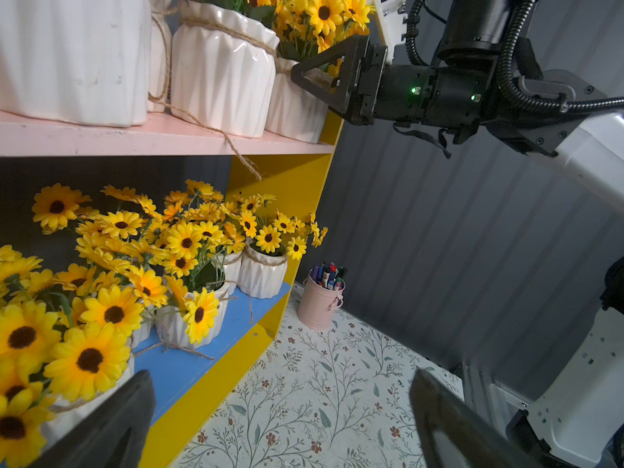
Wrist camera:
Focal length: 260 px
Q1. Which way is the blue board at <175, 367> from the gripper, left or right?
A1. Left.

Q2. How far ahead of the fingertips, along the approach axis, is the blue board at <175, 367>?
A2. About 6.0 inches.

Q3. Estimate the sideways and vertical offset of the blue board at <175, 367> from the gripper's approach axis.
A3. 5.0 inches to the left; 7.6 inches down.

